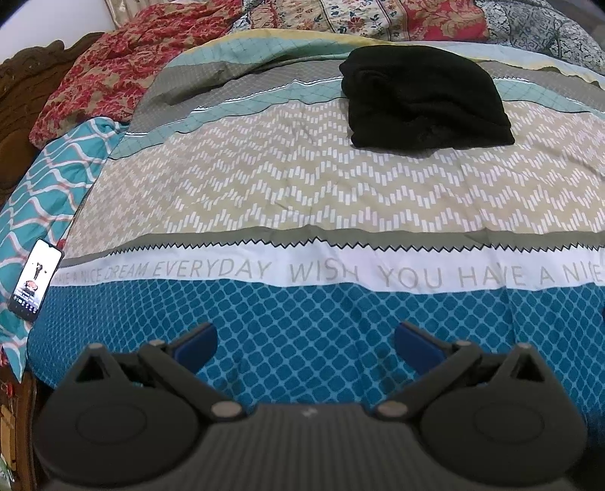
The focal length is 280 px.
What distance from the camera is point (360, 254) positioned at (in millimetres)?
235

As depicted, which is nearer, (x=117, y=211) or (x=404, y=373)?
(x=404, y=373)

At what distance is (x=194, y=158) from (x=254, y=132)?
0.101 metres

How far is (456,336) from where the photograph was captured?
0.179m

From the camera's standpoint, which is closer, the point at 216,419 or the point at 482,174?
the point at 216,419

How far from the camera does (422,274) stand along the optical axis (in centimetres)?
21.4

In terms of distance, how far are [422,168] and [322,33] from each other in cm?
44.2

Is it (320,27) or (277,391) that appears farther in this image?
(320,27)

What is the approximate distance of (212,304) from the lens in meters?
0.234

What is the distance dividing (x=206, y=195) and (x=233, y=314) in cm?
17.1

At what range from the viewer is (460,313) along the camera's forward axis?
187 mm

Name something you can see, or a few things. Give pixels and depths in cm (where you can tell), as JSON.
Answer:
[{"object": "lit phone", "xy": [36, 280]}, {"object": "teal wavy-print cloth", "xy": [48, 181]}, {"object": "bed", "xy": [264, 181], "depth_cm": 30.7}]

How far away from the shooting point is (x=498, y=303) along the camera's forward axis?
178 mm

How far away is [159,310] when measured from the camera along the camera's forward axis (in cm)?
24.0

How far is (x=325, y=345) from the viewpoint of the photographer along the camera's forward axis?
7.71 inches

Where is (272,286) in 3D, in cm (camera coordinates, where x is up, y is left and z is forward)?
(-2.3, 3.1, 23.6)

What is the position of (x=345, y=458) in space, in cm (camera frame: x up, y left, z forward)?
(-3.9, -0.7, 4.5)

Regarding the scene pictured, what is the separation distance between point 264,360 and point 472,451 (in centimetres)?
17.5
